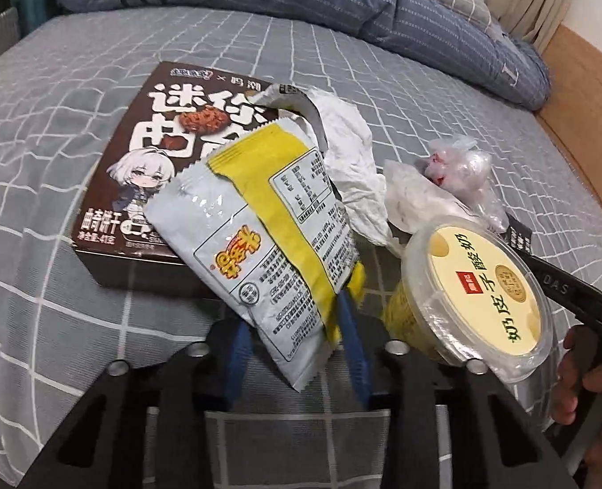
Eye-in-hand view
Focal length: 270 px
Tell me how far into the scene the yellow-and-white snack bag at [272, 244] sits, measured from the camera. Use inches. A rough figure will do. Write numbers in words. -> Four inches.
Please identify which of the yogurt cup at [480, 289] and pixel [310, 5] is nearest the camera. -> The yogurt cup at [480, 289].
Along the viewing direction, how far away is the cookie box at [139, 191] (inches)? A rough figure will do. Write numbers in words. -> Four inches.
the depth at pixel [170, 276] (inches)? A rough figure will do. Write numbers in words. -> Four inches.
Which is more close to camera, pixel [341, 290] or pixel [460, 132]? -> Pixel [341, 290].
Please report how much more distance separates the camera from pixel [295, 77] than from pixel [138, 173]. Use inches. A rough figure will do. Write numbers in words. -> Eight inches.
Estimate how far from the lens pixel [200, 348] is. Use inches. A rough figure will do. Write numbers in words. -> Three inches.
